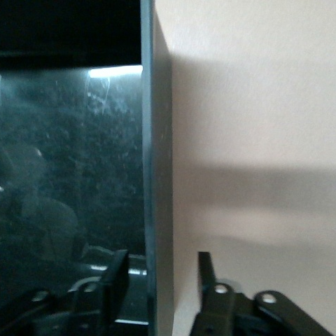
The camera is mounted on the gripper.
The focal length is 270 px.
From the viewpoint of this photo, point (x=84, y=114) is 211 millimeters away.
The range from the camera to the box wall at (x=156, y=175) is 117 millimeters.
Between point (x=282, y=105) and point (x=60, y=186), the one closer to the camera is point (x=282, y=105).
